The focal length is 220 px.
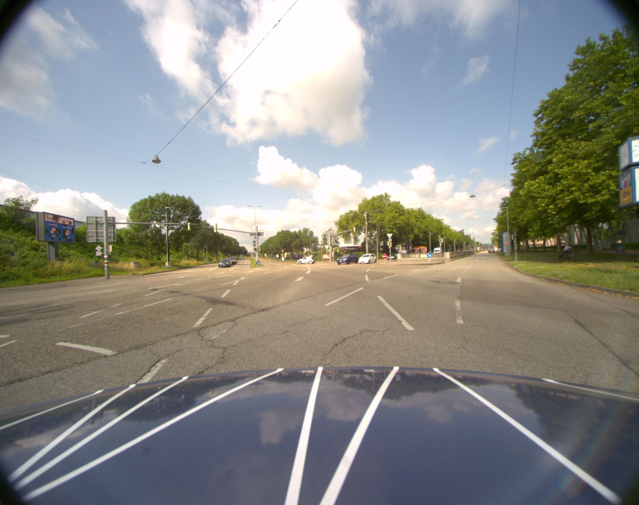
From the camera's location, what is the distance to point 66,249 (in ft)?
90.0

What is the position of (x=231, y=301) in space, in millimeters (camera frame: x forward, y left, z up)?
(7411, 2932, -1542)

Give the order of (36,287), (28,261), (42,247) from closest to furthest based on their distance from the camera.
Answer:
(36,287), (28,261), (42,247)

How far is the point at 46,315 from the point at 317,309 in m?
8.10

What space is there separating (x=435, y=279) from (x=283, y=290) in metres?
9.03

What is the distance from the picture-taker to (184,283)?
1387 centimetres

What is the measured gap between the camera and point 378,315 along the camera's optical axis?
5705 millimetres

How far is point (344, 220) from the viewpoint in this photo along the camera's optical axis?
5622 cm

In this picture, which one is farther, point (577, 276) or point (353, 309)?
point (577, 276)

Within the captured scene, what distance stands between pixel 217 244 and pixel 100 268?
51.8m

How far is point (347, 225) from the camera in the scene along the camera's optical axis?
5321 centimetres

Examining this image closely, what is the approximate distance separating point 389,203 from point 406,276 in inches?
1792

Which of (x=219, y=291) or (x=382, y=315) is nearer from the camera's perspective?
(x=382, y=315)

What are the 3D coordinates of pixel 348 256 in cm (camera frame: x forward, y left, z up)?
(5567, -680, -34)

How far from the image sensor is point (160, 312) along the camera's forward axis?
643cm

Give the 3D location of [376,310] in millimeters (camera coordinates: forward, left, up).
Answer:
(6256, -1544, -1532)

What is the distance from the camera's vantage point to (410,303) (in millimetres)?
6892

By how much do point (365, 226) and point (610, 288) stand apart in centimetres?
5303

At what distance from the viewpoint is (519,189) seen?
38.1m

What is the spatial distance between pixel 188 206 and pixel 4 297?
2768cm

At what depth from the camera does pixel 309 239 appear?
62.8m

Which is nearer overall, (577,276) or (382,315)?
(382,315)

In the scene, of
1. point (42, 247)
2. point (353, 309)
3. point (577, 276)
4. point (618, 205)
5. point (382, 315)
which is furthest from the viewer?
point (42, 247)
